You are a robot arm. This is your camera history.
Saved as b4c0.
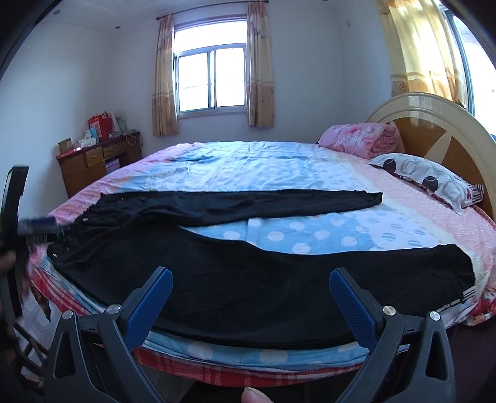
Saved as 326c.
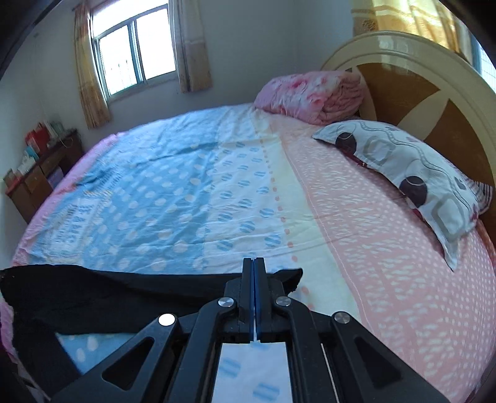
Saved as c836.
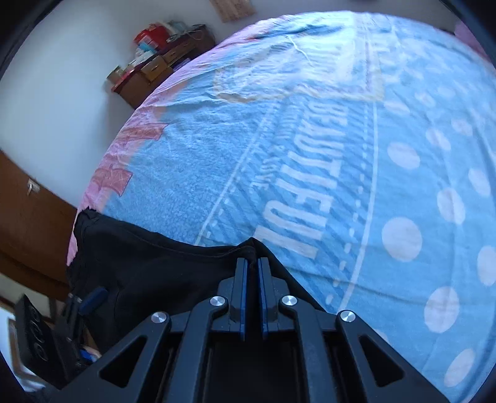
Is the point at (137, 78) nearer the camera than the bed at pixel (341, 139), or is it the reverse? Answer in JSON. {"result": "bed at pixel (341, 139)"}
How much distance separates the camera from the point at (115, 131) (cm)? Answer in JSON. {"result_cm": 150.9}
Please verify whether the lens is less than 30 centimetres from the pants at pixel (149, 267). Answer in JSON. {"result": true}
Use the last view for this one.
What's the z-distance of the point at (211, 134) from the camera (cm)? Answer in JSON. {"result_cm": 23.1}
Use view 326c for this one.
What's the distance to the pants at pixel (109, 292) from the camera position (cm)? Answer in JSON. {"result_cm": 23.3}
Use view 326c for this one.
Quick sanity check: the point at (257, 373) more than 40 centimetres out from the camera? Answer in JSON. {"result": false}
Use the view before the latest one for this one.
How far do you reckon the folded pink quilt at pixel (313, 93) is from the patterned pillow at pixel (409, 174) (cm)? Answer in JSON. {"result_cm": 59.1}
